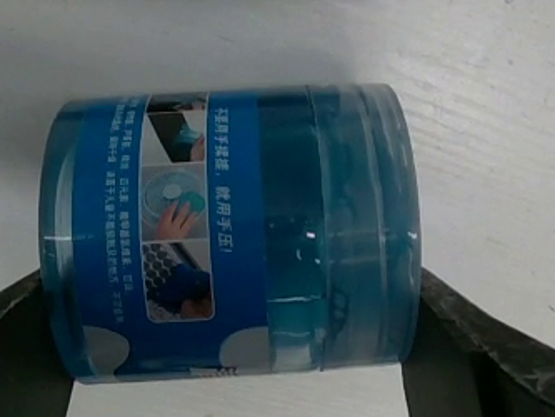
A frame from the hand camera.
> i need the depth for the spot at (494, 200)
About 189 mm.
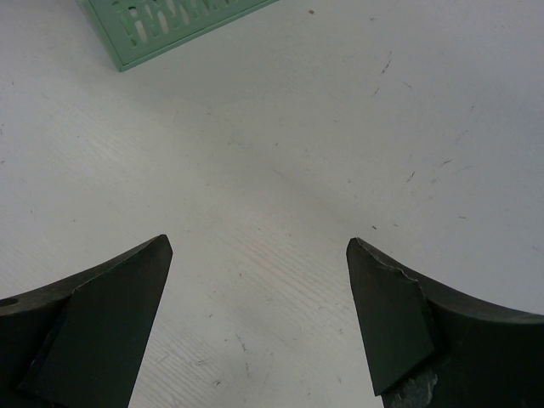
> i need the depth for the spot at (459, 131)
About 358 mm.
